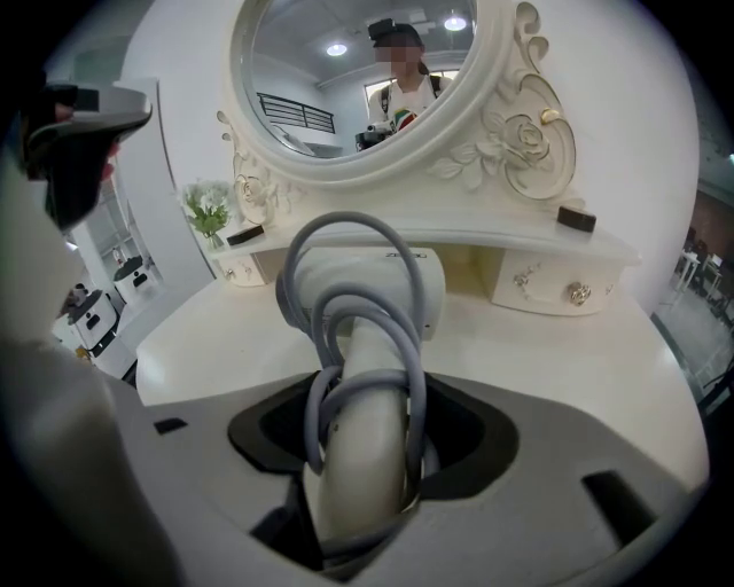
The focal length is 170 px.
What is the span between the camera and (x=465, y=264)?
25.1 cm

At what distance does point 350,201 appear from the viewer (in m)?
0.28

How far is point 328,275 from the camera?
114 millimetres

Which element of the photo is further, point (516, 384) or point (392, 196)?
point (392, 196)

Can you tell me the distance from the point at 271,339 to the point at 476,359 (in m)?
0.23

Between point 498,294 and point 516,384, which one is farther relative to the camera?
point 498,294

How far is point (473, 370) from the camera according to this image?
12.4 centimetres

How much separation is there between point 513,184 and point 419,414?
0.29 meters

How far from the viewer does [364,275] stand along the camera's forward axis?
0.11 m

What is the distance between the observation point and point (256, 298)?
28.6 centimetres

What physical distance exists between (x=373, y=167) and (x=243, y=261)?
0.29m

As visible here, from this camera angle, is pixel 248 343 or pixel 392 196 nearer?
pixel 248 343

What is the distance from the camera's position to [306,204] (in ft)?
1.02

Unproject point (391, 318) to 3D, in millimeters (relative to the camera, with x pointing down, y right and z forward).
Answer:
(17, 13, 96)

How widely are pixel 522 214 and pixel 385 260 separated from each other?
0.778 ft

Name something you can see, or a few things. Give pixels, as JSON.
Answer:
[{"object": "handle", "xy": [579, 294]}]

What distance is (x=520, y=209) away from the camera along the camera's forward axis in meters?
0.18

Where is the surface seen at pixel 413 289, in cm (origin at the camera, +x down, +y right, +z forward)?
(0.1, 2.8, 10.6)
